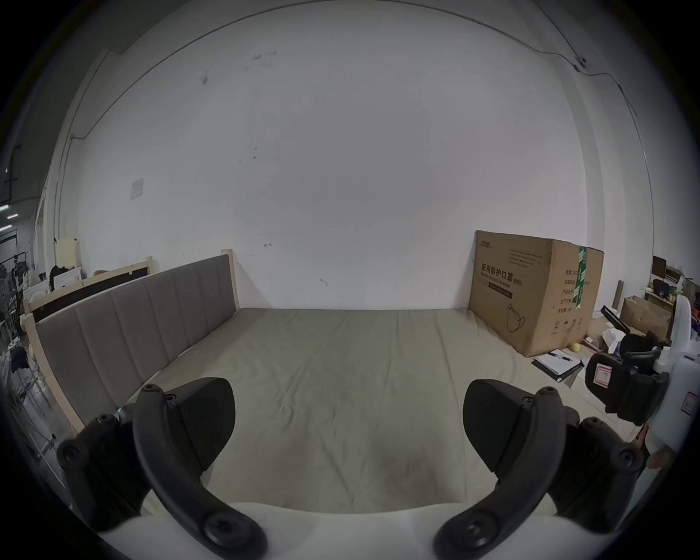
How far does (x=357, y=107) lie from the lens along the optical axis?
92.7 cm

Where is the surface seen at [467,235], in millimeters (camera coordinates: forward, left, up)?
(1106, -703, 273)

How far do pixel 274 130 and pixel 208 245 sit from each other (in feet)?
2.732

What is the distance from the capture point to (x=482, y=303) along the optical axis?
41.00 inches

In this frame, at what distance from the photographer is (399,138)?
0.974 m

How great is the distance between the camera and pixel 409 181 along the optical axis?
103.9 centimetres

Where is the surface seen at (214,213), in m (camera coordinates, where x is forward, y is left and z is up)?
(1.092, 0.864, 0.432)

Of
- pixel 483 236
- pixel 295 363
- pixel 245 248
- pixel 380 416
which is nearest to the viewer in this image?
pixel 380 416

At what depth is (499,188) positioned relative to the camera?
39.85 inches

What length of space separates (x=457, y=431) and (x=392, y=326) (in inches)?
24.61

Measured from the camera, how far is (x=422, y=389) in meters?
0.555

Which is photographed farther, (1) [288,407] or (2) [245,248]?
(2) [245,248]

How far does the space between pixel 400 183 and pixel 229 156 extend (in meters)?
1.064

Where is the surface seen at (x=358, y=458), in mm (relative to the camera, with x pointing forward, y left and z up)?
(345, -18, -387)

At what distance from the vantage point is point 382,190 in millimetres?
1058

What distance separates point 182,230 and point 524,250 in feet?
6.492

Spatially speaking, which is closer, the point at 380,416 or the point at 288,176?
the point at 380,416

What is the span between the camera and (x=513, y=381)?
0.510 metres

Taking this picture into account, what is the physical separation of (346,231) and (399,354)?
2.296ft

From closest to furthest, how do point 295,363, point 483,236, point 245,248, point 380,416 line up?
point 380,416 → point 295,363 → point 483,236 → point 245,248

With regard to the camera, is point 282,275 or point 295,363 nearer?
point 295,363

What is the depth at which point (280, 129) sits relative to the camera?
96.5cm

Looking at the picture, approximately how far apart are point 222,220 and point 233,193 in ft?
0.591
